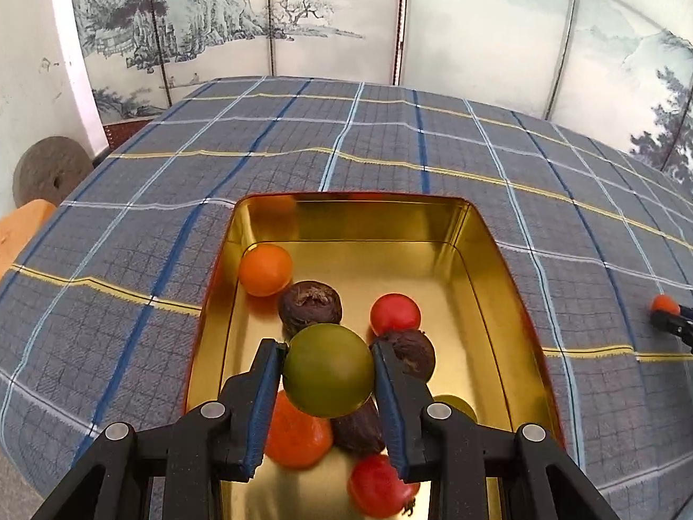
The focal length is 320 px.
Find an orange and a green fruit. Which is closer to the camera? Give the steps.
Orange: pixel (265, 272), depth ≈ 20.5 cm
Green fruit: pixel (329, 369), depth ≈ 9.8 cm
Compare the depths: 9.8 < 20.5
Closer to the camera: green fruit
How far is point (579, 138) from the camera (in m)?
0.487
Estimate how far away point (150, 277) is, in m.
0.233
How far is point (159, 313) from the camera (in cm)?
21.4
